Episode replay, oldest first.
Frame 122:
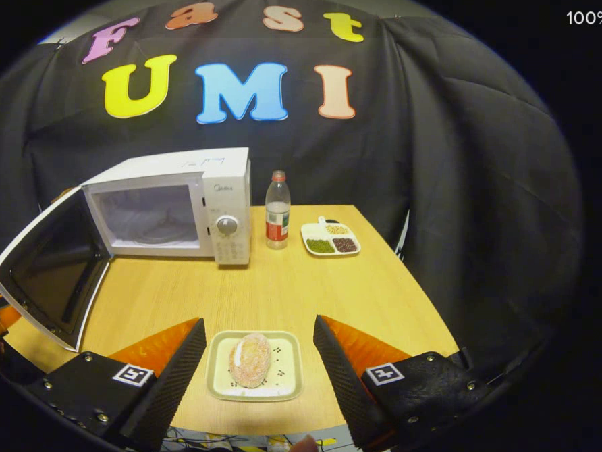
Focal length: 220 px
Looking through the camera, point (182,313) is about 0.326 metres away.
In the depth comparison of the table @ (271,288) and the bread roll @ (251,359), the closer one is the bread roll.
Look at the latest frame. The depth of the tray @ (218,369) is 0.244 metres.
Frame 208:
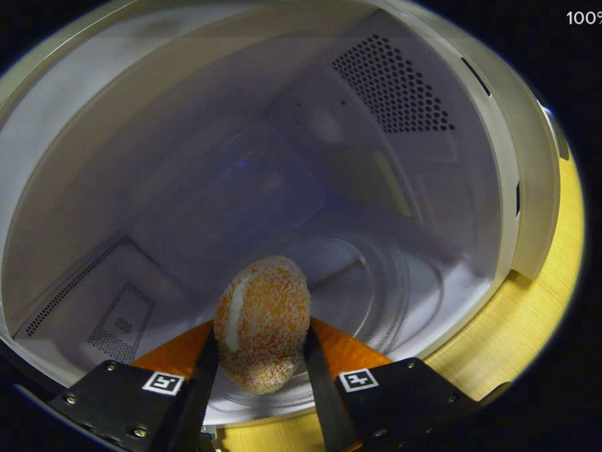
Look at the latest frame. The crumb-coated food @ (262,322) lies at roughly 0.103 metres from the camera.
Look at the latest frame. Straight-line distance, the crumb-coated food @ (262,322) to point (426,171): 0.138 metres.
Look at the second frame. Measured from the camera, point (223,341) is 0.099 metres away.
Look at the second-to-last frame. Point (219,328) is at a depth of 0.318 metres.
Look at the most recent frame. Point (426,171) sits 0.115 metres from the camera.
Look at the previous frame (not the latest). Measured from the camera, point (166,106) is 0.562 metres away.
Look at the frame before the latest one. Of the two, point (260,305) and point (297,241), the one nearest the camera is point (260,305).
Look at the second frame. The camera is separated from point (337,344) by 0.102 metres.
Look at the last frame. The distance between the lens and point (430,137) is 0.092 metres.
